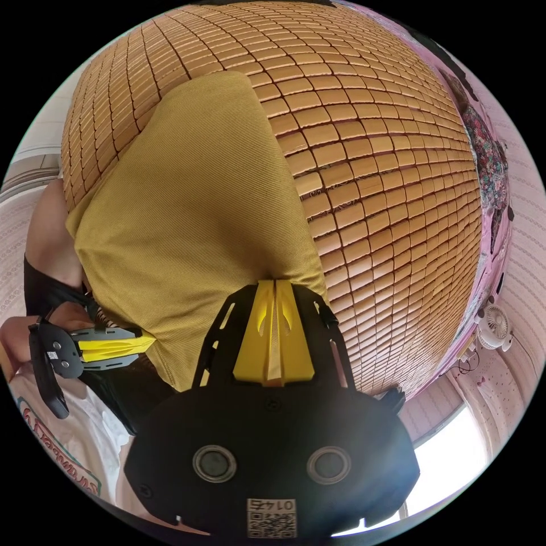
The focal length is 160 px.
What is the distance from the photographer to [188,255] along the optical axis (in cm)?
14.2

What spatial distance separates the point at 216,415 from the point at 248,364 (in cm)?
2.6

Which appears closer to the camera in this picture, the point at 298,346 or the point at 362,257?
the point at 298,346

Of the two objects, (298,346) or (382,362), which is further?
(382,362)

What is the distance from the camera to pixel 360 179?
14.2 centimetres

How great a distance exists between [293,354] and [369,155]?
210 millimetres

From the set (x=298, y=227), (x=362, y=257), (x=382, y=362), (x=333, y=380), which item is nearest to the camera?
(x=333, y=380)

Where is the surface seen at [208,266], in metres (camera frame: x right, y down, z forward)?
(-0.063, -0.011, 0.149)

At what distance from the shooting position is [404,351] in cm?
28.9

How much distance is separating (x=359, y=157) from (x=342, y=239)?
9.9 centimetres

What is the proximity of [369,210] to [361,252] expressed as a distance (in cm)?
5.2

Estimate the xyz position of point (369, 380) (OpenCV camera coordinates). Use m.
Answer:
(0.263, 0.279, 0.330)

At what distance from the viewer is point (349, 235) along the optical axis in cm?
17.1

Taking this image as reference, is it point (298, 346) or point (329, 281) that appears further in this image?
point (329, 281)

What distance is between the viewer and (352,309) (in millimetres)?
222

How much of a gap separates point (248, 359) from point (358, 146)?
216mm

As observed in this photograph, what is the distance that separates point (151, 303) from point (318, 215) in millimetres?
222

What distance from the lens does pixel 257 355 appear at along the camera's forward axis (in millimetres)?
67

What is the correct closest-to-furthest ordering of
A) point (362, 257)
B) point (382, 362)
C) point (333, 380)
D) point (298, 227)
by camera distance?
point (333, 380)
point (298, 227)
point (362, 257)
point (382, 362)

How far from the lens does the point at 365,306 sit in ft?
0.723

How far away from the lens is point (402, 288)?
20.8cm

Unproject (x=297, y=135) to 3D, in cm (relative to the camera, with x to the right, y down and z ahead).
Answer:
(2.5, -14.2, 12.0)

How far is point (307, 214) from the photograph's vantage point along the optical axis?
0.161m
